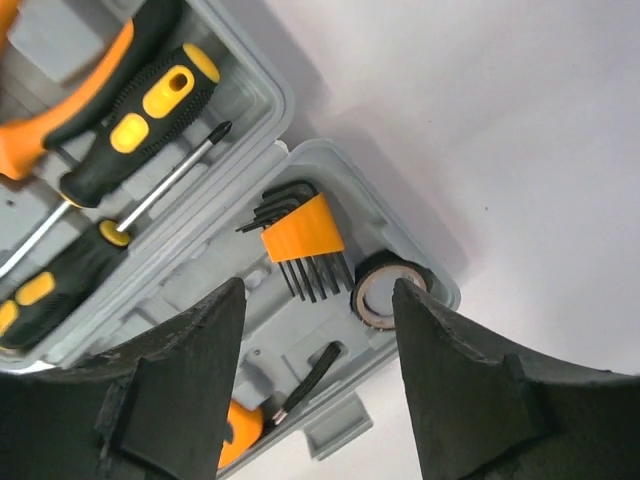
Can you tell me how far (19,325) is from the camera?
18.2 cm

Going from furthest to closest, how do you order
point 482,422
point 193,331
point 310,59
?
1. point 310,59
2. point 193,331
3. point 482,422

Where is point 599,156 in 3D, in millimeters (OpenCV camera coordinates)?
(147, -44, 206)

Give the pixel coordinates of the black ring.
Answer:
[383, 294]

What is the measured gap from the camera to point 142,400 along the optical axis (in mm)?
61

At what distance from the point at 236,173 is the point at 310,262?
0.183 feet

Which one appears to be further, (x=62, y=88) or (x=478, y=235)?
(x=478, y=235)

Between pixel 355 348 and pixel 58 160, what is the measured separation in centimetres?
17.6

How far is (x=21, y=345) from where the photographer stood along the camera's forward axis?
190mm

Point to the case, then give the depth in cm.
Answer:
(350, 169), 17.5 cm

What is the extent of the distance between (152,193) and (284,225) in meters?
0.06

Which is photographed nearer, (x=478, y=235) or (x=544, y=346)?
(x=478, y=235)

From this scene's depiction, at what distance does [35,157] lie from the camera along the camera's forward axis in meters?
0.16

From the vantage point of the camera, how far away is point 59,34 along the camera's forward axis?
0.481 ft

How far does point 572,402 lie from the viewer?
4.6 centimetres

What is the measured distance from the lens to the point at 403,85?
7.23 inches

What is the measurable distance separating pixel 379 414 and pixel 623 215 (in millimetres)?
192

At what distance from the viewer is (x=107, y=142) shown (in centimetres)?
15.4

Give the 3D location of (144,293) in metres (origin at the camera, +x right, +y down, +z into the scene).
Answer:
(-0.086, 0.026, 0.187)
